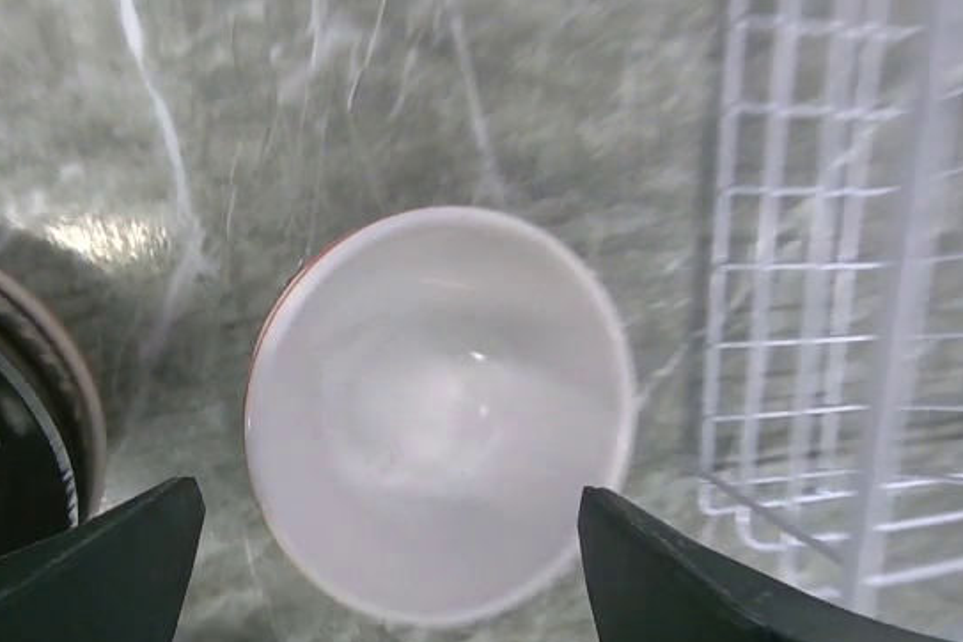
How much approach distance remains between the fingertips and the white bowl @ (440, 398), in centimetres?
9.6
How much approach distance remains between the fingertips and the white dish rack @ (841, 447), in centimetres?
12.6
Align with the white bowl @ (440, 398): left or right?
right
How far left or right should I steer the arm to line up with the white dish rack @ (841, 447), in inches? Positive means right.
8.4
